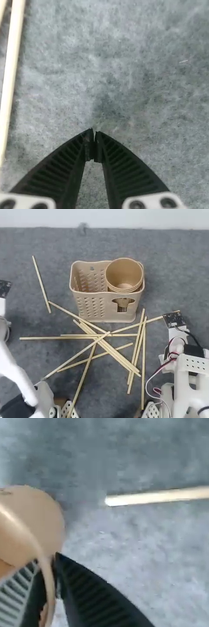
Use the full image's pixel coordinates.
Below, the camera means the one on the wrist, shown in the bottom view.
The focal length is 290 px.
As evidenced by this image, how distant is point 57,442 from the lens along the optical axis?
18.8 cm

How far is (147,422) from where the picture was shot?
7.32 inches

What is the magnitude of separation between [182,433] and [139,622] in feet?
0.436

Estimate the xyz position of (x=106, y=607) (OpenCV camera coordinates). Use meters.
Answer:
(0.000, 0.028, 0.097)

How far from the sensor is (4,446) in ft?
0.631

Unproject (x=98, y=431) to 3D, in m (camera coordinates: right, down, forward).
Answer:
(-0.004, -0.058, 0.187)

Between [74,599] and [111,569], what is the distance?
10.5 centimetres

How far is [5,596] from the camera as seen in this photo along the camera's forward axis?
97 mm

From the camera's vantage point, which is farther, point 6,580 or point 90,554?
point 90,554

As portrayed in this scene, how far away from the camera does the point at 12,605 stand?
94mm

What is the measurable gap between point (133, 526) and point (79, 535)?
38 millimetres

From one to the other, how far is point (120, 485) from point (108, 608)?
4.37 inches

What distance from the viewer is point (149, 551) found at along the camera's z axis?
0.651 feet

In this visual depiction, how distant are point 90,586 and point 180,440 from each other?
120 mm

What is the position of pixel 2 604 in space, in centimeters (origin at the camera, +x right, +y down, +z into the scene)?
(-3.4, 2.7, 9.4)

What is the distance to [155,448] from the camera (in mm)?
189

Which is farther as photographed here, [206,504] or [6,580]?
[206,504]

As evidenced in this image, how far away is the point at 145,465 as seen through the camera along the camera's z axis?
191 mm

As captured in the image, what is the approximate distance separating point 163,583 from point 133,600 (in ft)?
0.081

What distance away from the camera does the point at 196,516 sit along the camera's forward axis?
0.189m
